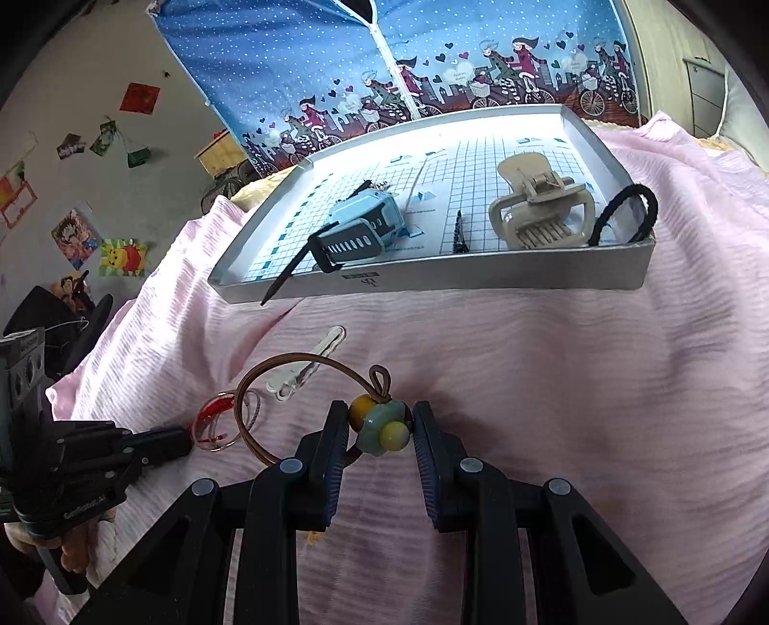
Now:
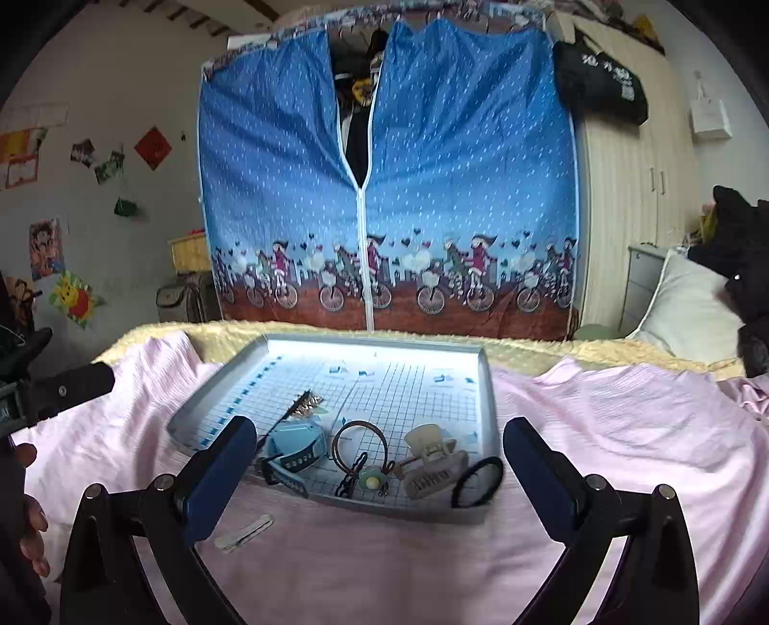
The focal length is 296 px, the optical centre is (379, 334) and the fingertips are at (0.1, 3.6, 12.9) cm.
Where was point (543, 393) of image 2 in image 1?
[651, 143]
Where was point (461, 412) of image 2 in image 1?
[562, 165]
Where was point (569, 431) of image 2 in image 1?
[698, 176]
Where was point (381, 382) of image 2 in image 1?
[455, 153]
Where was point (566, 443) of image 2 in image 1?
[701, 190]
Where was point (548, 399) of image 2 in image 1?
[659, 147]
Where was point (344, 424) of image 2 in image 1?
[422, 198]
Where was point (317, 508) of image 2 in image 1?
[403, 299]
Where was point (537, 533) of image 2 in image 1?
[711, 301]
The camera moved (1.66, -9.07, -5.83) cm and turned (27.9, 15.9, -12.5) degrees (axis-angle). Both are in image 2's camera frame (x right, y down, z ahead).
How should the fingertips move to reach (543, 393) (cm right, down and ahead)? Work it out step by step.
Match in image 1: (651, 143)
Lens distortion: too large to triangulate
Depth ≈ 29.5 cm
Right of the camera ≈ 18.6 cm
Down from the camera ≈ 6.7 cm
Offset = (right, down, depth) - fingertips = (18.6, 6.7, 29.5) - (0.1, 3.6, 12.9) = (18.5, 3.1, 16.6) cm
Between the fingers? no
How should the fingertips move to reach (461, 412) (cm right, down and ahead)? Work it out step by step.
Match in image 1: (562, 165)
Lens distortion: too large to triangulate
Depth ≈ 32.0 cm
Right of the camera ≈ 9.3 cm
Down from the camera ≈ 8.9 cm
Offset = (right, down, depth) - fingertips = (9.3, 8.9, 32.0) - (0.1, 3.6, 12.9) = (9.2, 5.3, 19.1) cm
Between the fingers? no
